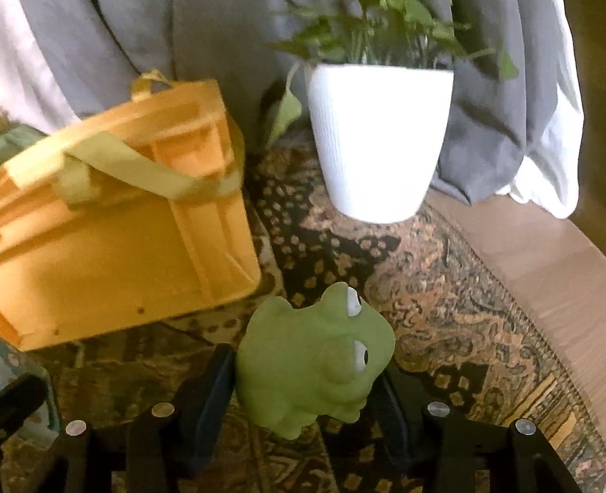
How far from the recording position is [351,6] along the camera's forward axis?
292 millimetres

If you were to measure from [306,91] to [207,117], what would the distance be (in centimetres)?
12.8

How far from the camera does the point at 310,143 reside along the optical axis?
0.42m

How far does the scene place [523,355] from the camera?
175mm

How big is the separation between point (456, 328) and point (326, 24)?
0.831 ft

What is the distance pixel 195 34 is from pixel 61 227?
0.25 metres

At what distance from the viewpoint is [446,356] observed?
186 millimetres

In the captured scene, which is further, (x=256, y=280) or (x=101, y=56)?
(x=101, y=56)

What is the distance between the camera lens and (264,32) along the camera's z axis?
30.6 centimetres

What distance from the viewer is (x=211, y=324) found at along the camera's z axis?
0.731 feet

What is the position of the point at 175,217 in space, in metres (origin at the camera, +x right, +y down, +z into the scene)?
(-0.075, -0.018, 0.172)

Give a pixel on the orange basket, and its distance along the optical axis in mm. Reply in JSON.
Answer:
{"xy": [109, 244], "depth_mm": 179}

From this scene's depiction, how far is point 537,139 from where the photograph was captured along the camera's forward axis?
0.28m

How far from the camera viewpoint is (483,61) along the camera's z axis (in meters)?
0.24

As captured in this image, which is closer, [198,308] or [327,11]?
[198,308]

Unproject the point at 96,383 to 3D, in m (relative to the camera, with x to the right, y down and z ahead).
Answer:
(-0.159, 0.103, 0.182)

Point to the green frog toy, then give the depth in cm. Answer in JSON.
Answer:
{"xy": [315, 365], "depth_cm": 8.7}

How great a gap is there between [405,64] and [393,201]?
0.13m

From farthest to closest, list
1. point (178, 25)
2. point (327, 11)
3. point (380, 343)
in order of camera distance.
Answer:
1. point (327, 11)
2. point (178, 25)
3. point (380, 343)
